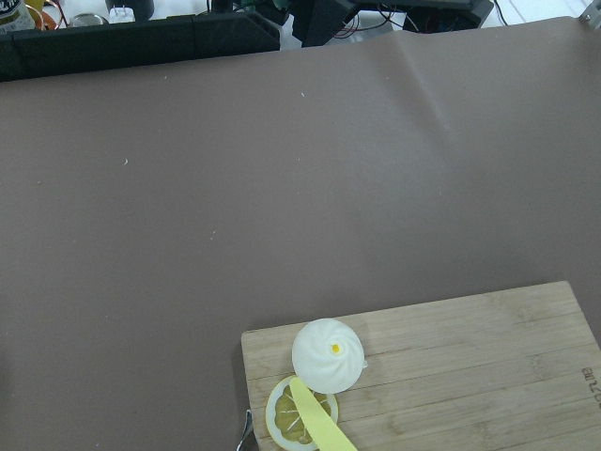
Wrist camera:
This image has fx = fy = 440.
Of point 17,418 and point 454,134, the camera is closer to point 17,418.
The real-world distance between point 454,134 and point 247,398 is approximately 37.9 cm.
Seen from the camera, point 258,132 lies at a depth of 49.2 cm.
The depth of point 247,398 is 36.6 cm.
